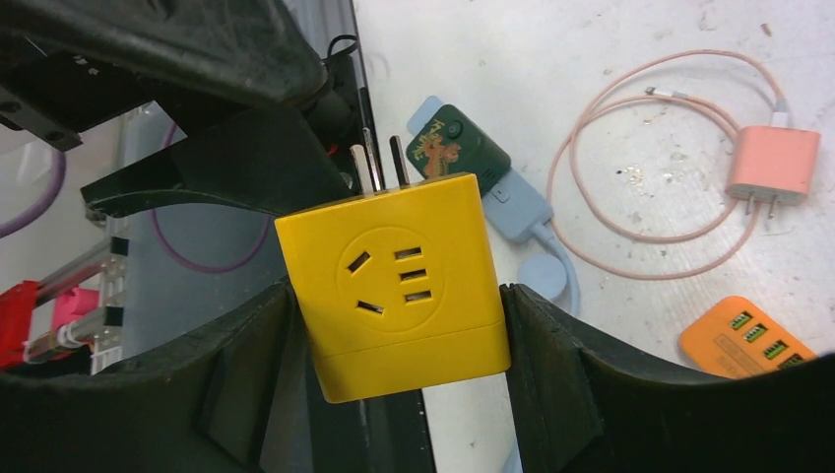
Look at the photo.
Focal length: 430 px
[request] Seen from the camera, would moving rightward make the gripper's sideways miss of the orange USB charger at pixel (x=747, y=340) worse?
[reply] no
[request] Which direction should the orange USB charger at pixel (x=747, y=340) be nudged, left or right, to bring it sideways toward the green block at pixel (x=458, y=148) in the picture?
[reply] left
